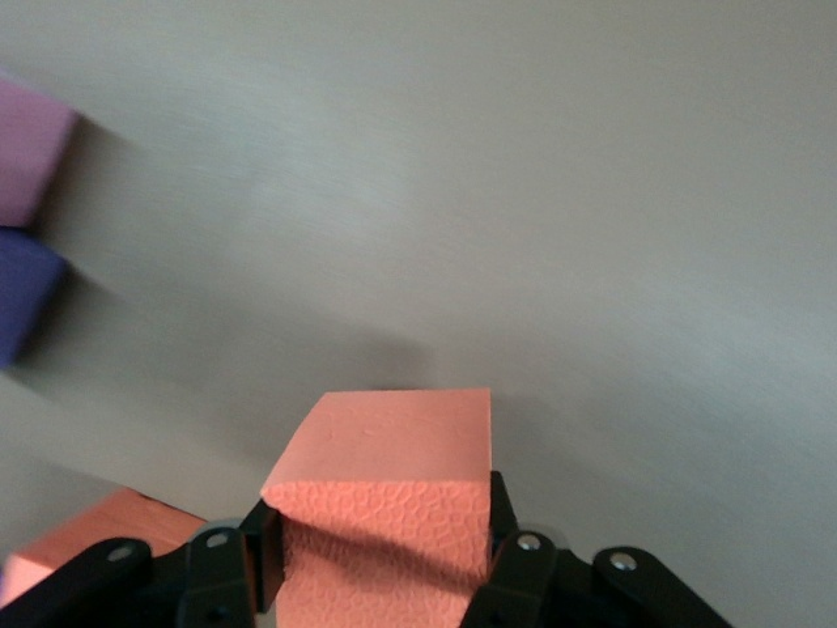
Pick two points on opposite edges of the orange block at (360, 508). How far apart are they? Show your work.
Physical size ≈ 5.5 cm
Edges: (276, 508), (489, 508)
Size in pixels = 489 − 276 = 213 px
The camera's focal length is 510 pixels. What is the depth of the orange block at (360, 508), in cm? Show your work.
Depth = focal length × physical size / size in pixels = 510 × 5.5 / 213 = 13.2 cm
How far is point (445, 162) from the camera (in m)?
0.216
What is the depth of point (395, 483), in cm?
12.5
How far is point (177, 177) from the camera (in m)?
0.225
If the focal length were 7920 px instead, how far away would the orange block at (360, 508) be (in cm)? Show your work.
Depth = focal length × physical size / size in pixels = 7920 × 5.5 / 213 = 204.5 cm
